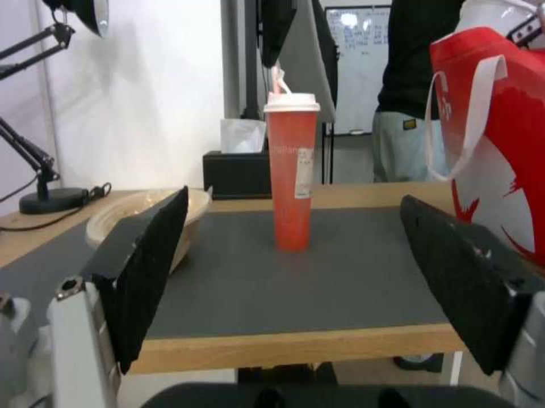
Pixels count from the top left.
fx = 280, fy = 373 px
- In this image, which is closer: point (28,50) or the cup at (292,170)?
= cup at (292,170)
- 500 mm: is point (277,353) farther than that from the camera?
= No
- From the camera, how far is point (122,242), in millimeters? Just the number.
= 89
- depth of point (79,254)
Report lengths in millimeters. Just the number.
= 450
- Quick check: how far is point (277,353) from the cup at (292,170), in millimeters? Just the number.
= 213
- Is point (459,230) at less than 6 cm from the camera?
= No
